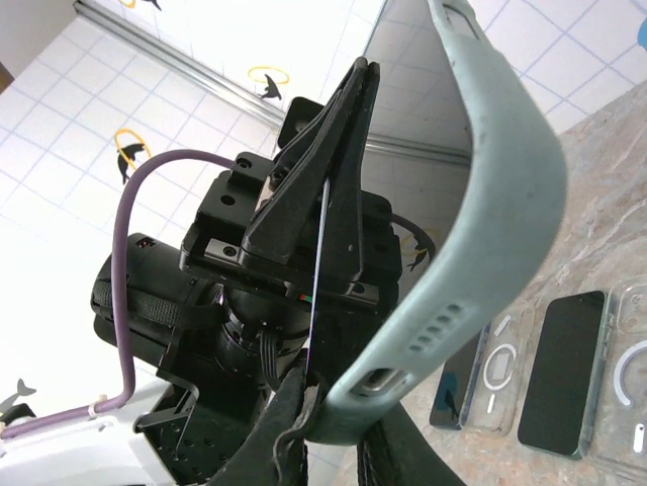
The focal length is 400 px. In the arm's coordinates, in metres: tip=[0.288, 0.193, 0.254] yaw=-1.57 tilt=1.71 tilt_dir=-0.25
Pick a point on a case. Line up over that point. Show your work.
Case: pixel (492, 409)
Spot straight below the gripper: right of the picture
Error right in the picture ≈ -0.084 m
Error up in the picture ≈ 0.298 m
Picture right, in the arm's axes = (cos(yaw), sin(yaw)) = (cos(-1.57), sin(-1.57)) = (0.001, -1.000)
Picture up, in the arm's axes = (-sin(yaw), cos(yaw)) = (1.000, 0.001)
Move = error right * picture right + error up * picture up = -0.084 * (0.001, -1.000) + 0.298 * (1.000, 0.001) = (0.298, 0.084) m
Target = tip + move = (0.288, 0.193) + (0.298, 0.084) = (0.586, 0.277) m
Length of the move = sqrt(0.298^2 + 0.084^2) = 0.310 m
Already lined up (within 0.02 m)? 0.310 >= 0.02, so no
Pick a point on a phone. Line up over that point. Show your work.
Phone: pixel (556, 424)
Spot straight below the gripper: right of the picture
Error right in the picture ≈ -0.041 m
Error up in the picture ≈ 0.213 m
Picture right, in the arm's axes = (cos(yaw), sin(yaw)) = (cos(-1.57), sin(-1.57)) = (0.001, -1.000)
Picture up, in the arm's axes = (-sin(yaw), cos(yaw)) = (1.000, 0.001)
Move = error right * picture right + error up * picture up = -0.041 * (0.001, -1.000) + 0.213 * (1.000, 0.001) = (0.213, 0.041) m
Target = tip + move = (0.288, 0.193) + (0.213, 0.041) = (0.501, 0.234) m
Length of the move = sqrt(0.213^2 + 0.041^2) = 0.217 m
Already lined up (within 0.02 m)? 0.217 >= 0.02, so no
